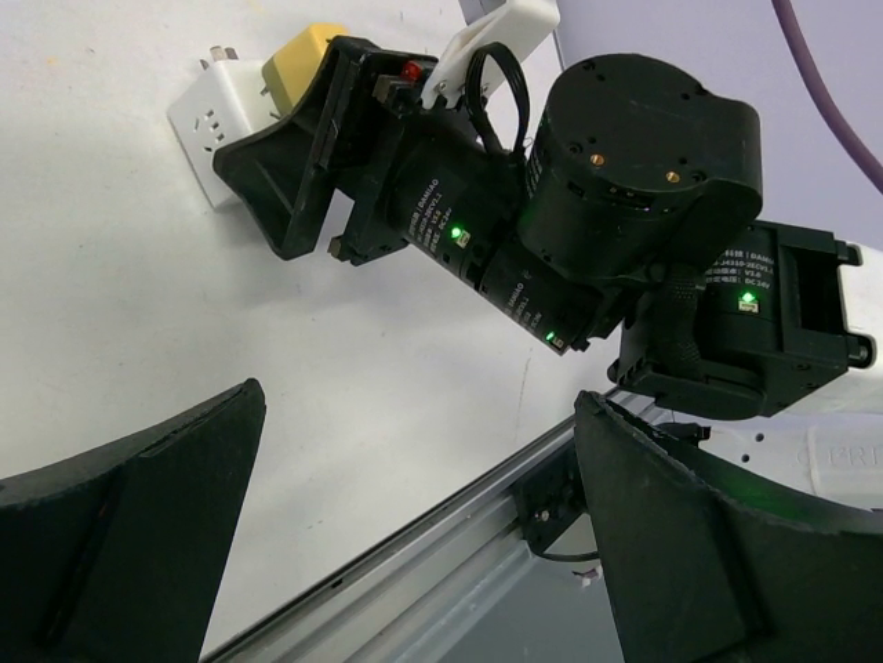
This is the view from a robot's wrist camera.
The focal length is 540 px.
Operator: If the lens is focused on the small white printed label at pixel (436, 217), should I tell the photographer to turn the focus nearer or farther to sharpen the white link at pixel (845, 453)?
Robot: farther
Operator: Relative to the small white printed label at pixel (436, 217), does the white link at pixel (845, 453) belong to the foreground or the background of the shot?
Robot: the background
Operator: If a robot asked for the rightmost of the black joint at pixel (773, 325) and the small white printed label at pixel (436, 217) picked the black joint at pixel (773, 325), did it make a mistake?
Robot: no
Operator: Tracing a straight line with your finger from the black housing at pixel (400, 152) toward the white link at pixel (845, 453), do you move right or left?
Robot: right
Operator: Swinging the camera right or left: which one points it more at the black joint at pixel (773, 325)?
Robot: right
Operator: To close the horizontal gap between the white link at pixel (845, 453) and the gripper by moving only the gripper, should it be shifted left or right?
Robot: right
